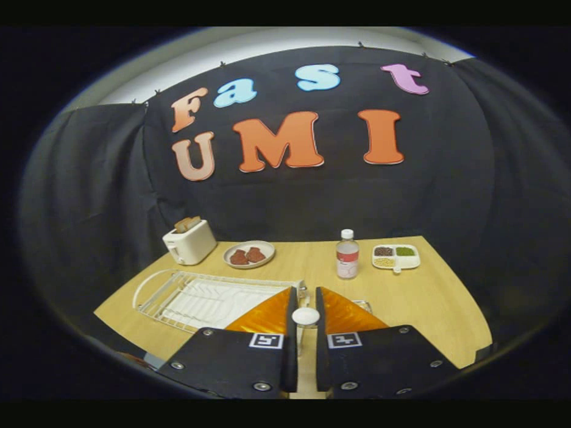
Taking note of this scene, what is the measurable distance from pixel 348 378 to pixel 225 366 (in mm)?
47

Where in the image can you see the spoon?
(305, 316)

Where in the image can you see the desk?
[423, 310]

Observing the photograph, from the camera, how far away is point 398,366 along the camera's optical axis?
0.132ft

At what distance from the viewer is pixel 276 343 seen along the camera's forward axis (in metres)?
0.07

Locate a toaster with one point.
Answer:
(189, 240)

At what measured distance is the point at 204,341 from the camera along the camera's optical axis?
6.4 centimetres

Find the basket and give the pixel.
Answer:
[363,305]

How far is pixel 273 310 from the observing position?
0.10 metres

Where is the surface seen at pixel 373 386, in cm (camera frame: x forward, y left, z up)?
(3.5, -2.9, -5.7)

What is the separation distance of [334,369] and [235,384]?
3.8cm

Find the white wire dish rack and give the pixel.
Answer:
[209,295]

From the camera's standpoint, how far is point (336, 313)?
92mm

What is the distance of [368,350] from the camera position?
0.05 metres

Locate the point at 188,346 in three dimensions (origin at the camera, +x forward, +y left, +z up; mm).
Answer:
(58, 47, -58)

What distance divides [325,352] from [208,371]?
0.05 metres

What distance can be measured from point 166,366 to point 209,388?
2.4 cm

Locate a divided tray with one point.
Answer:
(396,257)

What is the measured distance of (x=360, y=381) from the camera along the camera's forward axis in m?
0.04

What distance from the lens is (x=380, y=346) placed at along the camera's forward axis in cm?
5.5
